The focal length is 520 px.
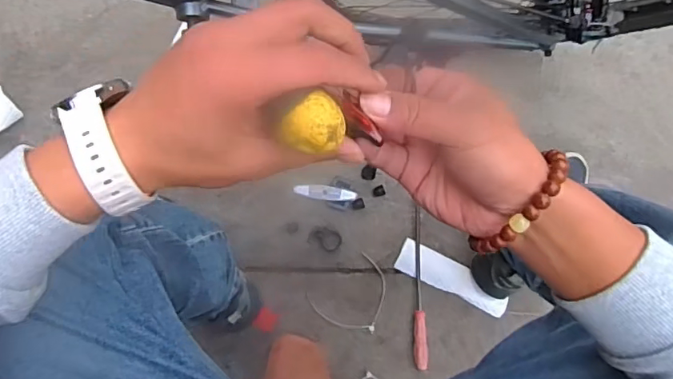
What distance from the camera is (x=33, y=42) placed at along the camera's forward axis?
2.913 feet

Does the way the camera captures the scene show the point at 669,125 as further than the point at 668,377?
Yes

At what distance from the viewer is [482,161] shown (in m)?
0.300

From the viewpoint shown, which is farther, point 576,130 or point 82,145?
point 576,130

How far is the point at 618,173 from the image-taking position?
96.9cm

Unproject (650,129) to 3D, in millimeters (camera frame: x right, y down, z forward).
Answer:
(597, -115, 1001)

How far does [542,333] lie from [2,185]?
44.0 cm

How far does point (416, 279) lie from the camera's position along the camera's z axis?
0.909 m

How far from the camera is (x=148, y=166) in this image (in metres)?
0.275

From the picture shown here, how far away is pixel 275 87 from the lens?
0.855 ft

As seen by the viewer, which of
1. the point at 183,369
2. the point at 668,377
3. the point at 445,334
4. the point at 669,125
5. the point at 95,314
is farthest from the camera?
the point at 669,125

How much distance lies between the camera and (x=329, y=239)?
0.905 metres

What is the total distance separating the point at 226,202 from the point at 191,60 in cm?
64.5

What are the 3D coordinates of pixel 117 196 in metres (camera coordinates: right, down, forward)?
(-0.119, 0.004, 0.278)

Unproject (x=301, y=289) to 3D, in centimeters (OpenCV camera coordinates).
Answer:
(-6.1, 17.3, 89.9)

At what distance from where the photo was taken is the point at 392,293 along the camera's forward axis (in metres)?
0.911

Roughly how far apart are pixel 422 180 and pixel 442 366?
2.161 feet

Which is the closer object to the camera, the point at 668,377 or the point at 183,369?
the point at 668,377

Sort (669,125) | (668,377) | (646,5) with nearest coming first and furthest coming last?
(668,377)
(646,5)
(669,125)

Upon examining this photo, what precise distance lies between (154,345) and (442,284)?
0.583 metres

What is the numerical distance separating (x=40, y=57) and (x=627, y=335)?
37.16 inches

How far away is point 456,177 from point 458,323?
66.2 cm

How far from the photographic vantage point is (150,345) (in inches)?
17.10
